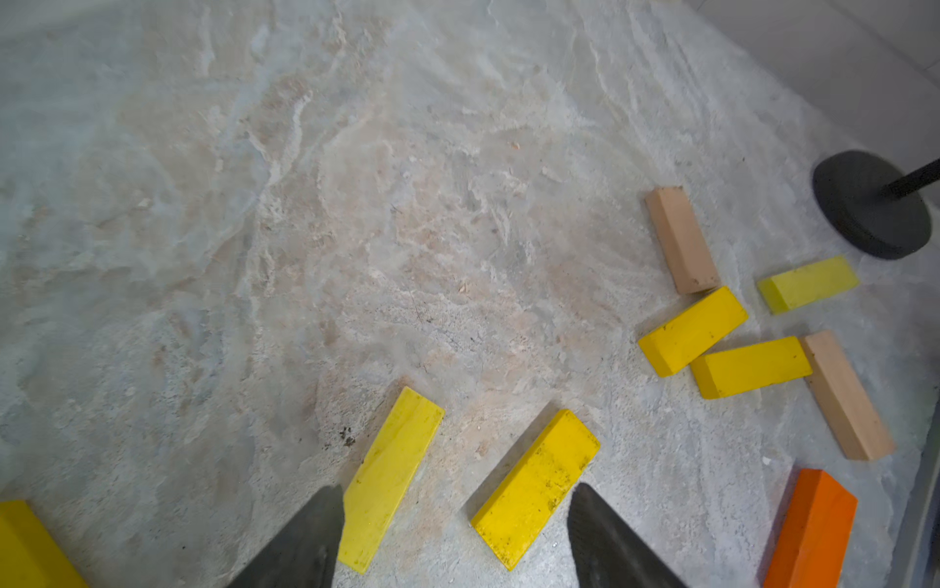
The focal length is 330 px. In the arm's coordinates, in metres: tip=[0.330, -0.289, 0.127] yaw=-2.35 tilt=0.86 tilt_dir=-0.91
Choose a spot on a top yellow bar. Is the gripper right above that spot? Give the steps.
Top yellow bar: at (817, 280)
Going straight down, the gripper lands at: (428, 470)
Offset right in the image ≈ 0.334 m
Offset up in the image ≈ 0.139 m
Image right, in the arm's axes = (cos(yaw), sin(yaw)) = (cos(-2.35), sin(-2.35)) = (-0.703, -0.711)
Image up, in the arm's axes = (-sin(yaw), cos(yaw)) = (0.711, -0.703)
Move = offset right × image right + offset up × image up = 0.334 × (-0.703, -0.711) + 0.139 × (0.711, -0.703) = (-0.136, -0.335) m
New position = tip + move = (0.330, -0.289) + (-0.136, -0.335) = (0.194, -0.624) m
Distance to move = √((-0.136)² + (-0.335)²) = 0.362 m
Lined up (within 0.02 m)? 0.362 ≥ 0.02, so no
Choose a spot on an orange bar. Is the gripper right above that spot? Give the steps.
Orange bar: at (820, 513)
Going straight down, the gripper lands at: (428, 470)
Offset right in the image ≈ 0.268 m
Offset up in the image ≈ -0.026 m
Image right, in the arm's axes = (cos(yaw), sin(yaw)) = (cos(-2.35), sin(-2.35)) = (-0.703, -0.711)
Image up, in the arm's axes = (-sin(yaw), cos(yaw)) = (0.711, -0.703)
Move = offset right × image right + offset up × image up = 0.268 × (-0.703, -0.711) + (-0.026) × (0.711, -0.703) = (-0.207, -0.172) m
New position = tip + move = (0.330, -0.289) + (-0.207, -0.172) = (0.123, -0.461) m
Distance to move = √((-0.207)² + (-0.172)²) = 0.269 m
Lined up (within 0.02 m)? 0.269 ≥ 0.02, so no
